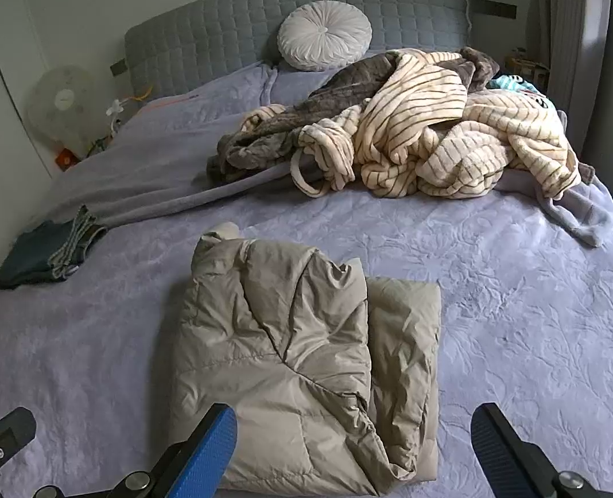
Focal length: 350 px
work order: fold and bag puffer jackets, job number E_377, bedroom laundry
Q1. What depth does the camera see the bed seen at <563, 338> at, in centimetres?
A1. 36.3

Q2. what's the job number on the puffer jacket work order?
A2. the job number is E_377.

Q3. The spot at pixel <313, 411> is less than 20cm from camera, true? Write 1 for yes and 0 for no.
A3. 0

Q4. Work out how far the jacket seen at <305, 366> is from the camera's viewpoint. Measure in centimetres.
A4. 31.9

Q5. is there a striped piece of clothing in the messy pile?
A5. yes, there's a cream striped one in the pile.

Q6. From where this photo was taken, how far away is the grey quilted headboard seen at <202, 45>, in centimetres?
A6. 145.7

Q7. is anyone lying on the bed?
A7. no, nobody's there.

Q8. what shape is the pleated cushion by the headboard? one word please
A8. round

